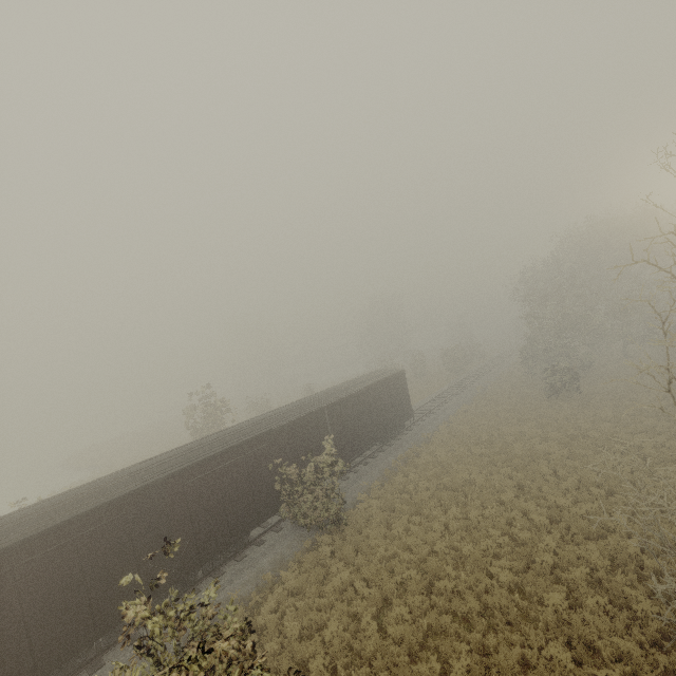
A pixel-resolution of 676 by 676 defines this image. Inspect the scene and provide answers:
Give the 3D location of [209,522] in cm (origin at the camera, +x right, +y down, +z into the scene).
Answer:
(-486, 698, 1280)

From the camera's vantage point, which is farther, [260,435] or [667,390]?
[260,435]

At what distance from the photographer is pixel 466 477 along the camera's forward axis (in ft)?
57.5

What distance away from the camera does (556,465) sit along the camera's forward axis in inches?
674

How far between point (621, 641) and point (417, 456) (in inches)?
560

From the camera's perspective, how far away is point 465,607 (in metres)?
9.93

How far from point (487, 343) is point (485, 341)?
341 centimetres

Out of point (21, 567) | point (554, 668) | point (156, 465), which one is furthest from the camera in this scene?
point (156, 465)

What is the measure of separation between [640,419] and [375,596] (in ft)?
63.8

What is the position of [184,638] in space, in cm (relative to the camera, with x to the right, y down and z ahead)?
(-496, 969, 1090)

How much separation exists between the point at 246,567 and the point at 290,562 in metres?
1.93

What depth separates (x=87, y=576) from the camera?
988 centimetres

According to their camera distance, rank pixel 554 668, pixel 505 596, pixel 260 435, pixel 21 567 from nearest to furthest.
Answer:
pixel 554 668 → pixel 21 567 → pixel 505 596 → pixel 260 435

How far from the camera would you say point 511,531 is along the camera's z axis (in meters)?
13.0

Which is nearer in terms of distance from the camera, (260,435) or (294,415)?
(260,435)

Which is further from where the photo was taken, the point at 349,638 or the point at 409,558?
the point at 409,558

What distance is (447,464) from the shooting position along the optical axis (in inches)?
773

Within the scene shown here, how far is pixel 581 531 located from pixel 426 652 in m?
7.18
